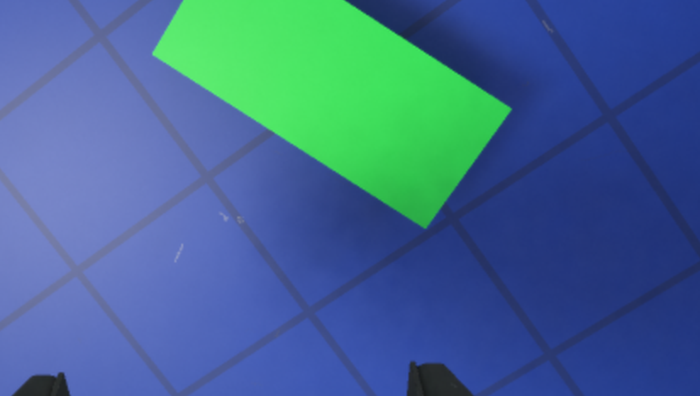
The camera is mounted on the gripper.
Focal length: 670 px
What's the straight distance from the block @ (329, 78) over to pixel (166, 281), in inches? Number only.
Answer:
3
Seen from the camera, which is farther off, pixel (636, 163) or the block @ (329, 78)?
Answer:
pixel (636, 163)
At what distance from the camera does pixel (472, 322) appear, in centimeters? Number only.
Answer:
22
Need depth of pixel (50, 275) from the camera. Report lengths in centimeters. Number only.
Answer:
21
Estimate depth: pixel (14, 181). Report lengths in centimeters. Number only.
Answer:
20
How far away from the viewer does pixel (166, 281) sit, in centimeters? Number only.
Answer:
21
